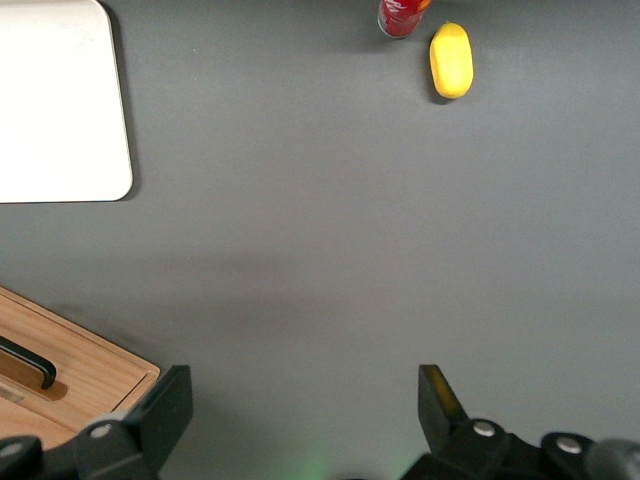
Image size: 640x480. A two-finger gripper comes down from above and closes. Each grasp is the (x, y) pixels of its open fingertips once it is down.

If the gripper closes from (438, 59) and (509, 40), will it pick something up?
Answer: No

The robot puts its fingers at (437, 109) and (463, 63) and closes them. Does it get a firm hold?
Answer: No

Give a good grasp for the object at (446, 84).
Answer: [[412, 72], [483, 56]]

